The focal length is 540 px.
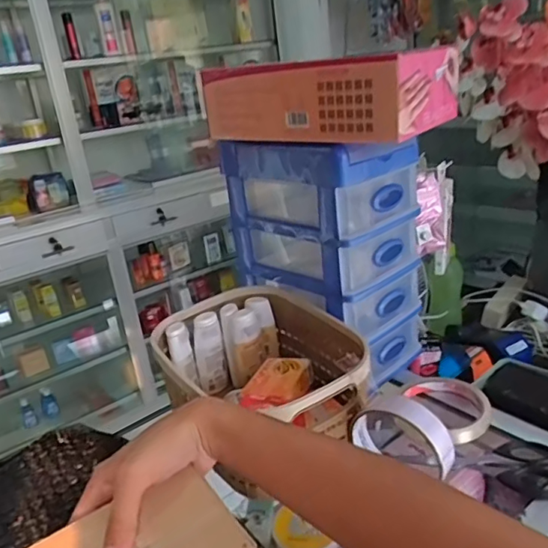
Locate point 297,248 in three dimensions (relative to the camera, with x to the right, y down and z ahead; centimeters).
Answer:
(2.9, -3.2, 65.7)

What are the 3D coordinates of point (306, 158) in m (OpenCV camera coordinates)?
(0.031, -0.108, 0.502)

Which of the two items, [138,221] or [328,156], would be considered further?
[138,221]

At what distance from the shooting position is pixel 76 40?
5.790ft

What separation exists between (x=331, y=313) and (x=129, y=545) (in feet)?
0.959

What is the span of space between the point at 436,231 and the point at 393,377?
206 mm

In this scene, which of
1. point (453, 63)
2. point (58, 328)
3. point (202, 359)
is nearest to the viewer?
point (453, 63)

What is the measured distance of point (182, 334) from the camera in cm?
55.9

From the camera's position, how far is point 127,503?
326 millimetres

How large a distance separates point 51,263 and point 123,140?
0.755m

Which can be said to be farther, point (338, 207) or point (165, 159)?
point (165, 159)

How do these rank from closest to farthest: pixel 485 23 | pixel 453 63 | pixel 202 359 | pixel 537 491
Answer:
pixel 537 491
pixel 453 63
pixel 202 359
pixel 485 23

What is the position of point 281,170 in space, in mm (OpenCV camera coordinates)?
(7, -104, 538)

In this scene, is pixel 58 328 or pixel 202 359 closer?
pixel 202 359

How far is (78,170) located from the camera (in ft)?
5.749

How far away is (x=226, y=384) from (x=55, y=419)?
4.712 feet

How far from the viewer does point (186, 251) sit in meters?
1.984

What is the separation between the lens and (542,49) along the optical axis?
96.6 centimetres

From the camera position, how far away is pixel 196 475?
0.360 meters

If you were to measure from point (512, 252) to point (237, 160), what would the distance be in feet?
7.818

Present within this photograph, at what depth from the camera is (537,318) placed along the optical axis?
3.704 ft

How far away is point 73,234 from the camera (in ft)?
5.489

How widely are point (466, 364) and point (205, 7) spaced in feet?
5.724
